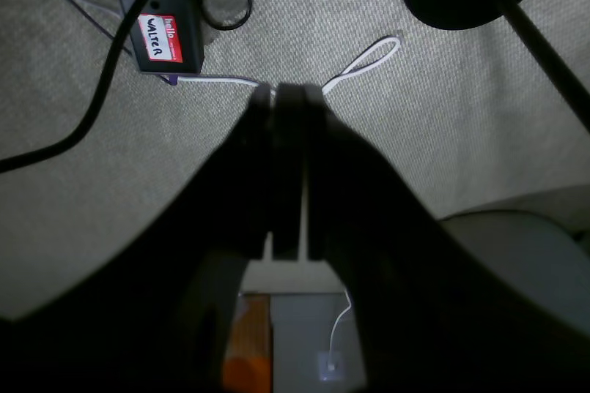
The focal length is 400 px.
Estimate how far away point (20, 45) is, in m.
0.628
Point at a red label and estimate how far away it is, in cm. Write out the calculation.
Location: (165, 38)
Edge pixels: (155, 14), (166, 61)
Apparent size = √((166 − 155)² + (61 − 14)²) = 48 px
Physical size ≈ 6.8 cm
Depth = focal length × physical size ÷ apparent size = 400 × 6.8 ÷ 48 = 56.7 cm
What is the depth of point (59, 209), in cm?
94.2
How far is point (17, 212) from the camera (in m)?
0.942
